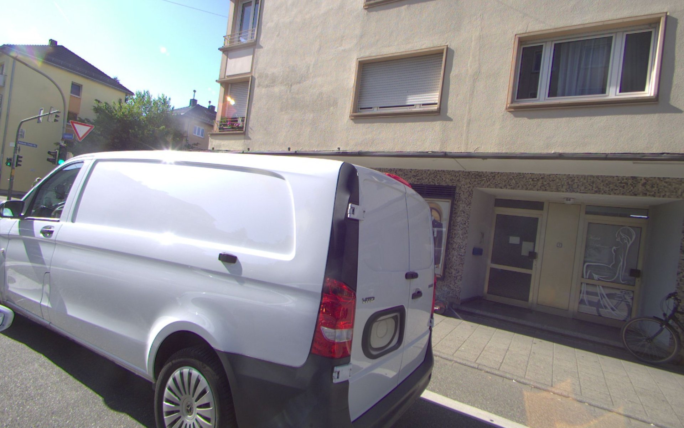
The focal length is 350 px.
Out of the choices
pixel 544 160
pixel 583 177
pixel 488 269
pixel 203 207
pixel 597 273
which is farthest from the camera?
pixel 488 269

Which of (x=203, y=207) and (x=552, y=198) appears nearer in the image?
(x=203, y=207)

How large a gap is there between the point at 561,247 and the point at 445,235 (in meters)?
5.98

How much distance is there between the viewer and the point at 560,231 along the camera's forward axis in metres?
7.63

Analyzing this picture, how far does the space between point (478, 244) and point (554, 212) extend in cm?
174

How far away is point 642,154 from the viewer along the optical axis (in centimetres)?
511

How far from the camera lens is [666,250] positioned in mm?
6131

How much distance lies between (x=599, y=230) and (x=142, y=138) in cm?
3487

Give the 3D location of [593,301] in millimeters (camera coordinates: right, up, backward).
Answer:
(5194, -1562, -7295)

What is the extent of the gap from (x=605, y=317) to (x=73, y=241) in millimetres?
8845

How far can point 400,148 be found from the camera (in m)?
8.25

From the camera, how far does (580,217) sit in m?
7.43

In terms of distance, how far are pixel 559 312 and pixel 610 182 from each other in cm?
287

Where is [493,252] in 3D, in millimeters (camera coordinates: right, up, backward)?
(3530, -654, -8276)

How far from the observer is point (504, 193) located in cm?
745

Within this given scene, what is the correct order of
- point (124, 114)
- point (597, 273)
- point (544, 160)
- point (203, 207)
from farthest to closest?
point (124, 114), point (597, 273), point (544, 160), point (203, 207)

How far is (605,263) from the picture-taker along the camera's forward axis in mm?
7223

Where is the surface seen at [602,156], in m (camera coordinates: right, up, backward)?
(4.59, 1.14, -6.22)

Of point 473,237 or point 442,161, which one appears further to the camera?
point 473,237

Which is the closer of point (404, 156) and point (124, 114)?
point (404, 156)

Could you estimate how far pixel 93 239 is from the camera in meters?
2.72

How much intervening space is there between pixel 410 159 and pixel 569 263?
4032mm

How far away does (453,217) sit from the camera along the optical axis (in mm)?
7487
